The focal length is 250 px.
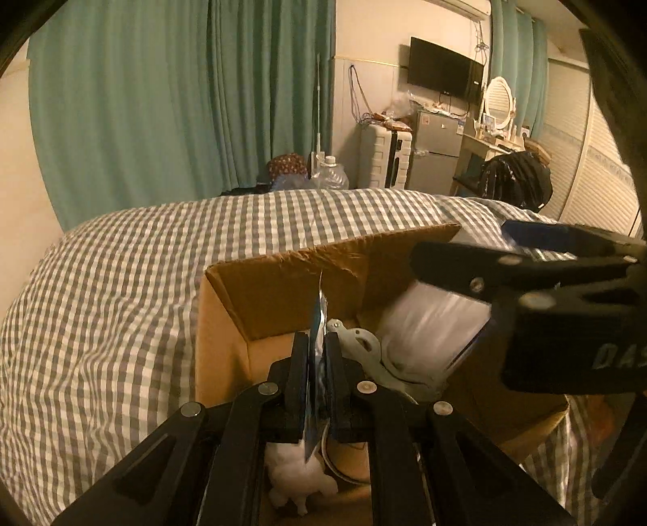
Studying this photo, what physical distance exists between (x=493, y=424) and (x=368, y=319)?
17.0cm

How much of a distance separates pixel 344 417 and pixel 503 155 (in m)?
1.47

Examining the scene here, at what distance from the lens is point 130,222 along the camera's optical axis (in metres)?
0.35

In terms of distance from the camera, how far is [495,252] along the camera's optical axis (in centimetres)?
6.4

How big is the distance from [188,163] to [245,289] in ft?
4.39

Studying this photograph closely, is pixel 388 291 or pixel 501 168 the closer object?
pixel 388 291

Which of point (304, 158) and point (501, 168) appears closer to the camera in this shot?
point (501, 168)

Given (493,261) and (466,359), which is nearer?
(493,261)

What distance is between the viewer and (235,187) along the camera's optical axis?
6.483 ft

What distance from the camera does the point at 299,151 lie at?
1.92 m

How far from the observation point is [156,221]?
372 millimetres

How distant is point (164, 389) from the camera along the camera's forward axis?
0.17 meters

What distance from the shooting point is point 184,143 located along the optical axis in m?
1.04

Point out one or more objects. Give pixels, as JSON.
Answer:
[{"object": "foil blister pack", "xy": [318, 319]}]

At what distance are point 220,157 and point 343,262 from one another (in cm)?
196.0

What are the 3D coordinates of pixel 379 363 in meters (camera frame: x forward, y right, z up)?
(0.203, 0.058, -0.075)

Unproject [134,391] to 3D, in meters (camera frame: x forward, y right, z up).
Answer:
(0.156, -0.153, -0.098)

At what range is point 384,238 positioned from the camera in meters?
0.19
